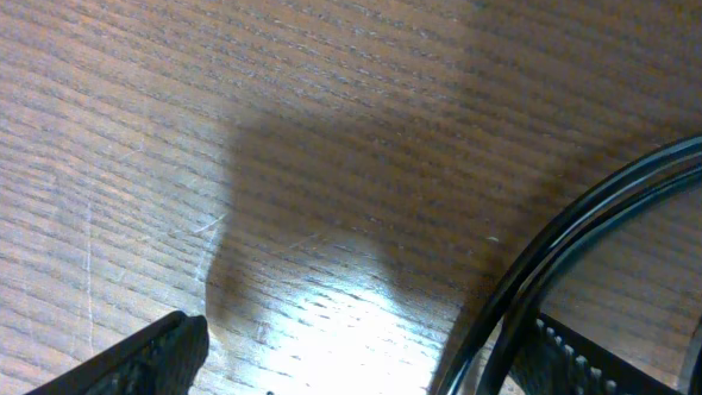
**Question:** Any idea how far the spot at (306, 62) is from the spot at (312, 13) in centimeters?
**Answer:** 1.0 centimetres

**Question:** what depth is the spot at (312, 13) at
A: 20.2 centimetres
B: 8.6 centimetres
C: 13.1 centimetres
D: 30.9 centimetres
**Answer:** B

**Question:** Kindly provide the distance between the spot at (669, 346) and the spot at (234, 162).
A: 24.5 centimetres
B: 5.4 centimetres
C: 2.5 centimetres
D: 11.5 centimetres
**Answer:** D

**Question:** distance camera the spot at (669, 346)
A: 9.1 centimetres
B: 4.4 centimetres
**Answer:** A

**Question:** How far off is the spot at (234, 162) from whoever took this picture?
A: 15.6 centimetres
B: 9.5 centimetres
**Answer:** B

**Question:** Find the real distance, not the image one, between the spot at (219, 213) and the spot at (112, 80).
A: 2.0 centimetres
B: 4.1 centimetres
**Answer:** B

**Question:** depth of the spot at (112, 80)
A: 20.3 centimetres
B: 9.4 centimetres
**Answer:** B

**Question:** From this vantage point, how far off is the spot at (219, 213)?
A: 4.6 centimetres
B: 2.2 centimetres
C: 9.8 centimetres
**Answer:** C

